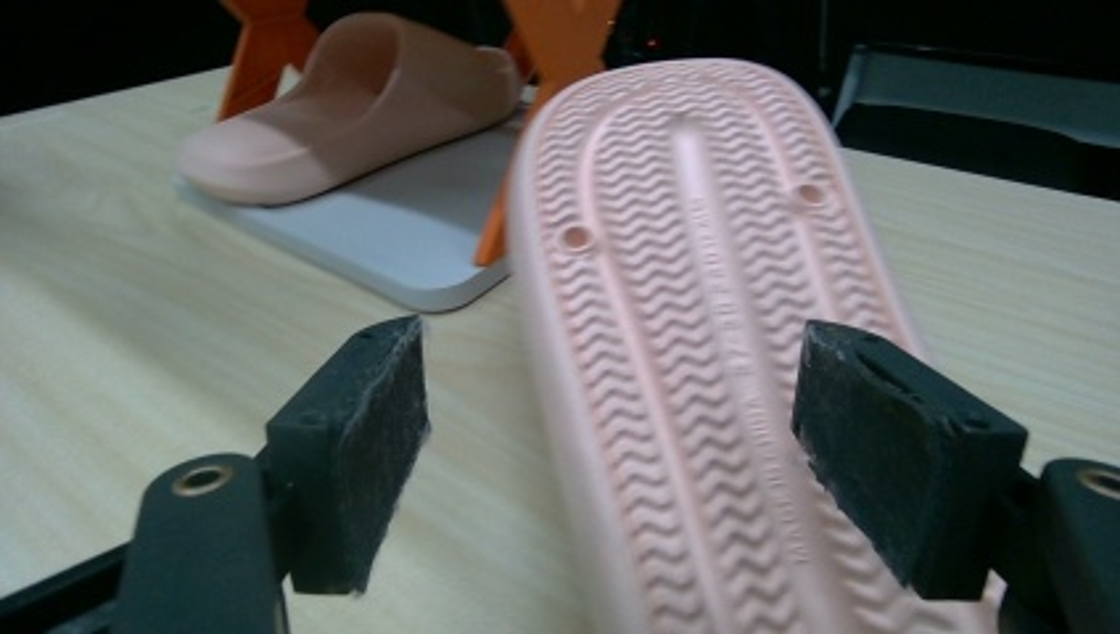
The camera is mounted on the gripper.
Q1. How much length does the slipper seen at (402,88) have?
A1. 21 cm

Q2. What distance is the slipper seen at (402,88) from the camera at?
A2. 36 cm

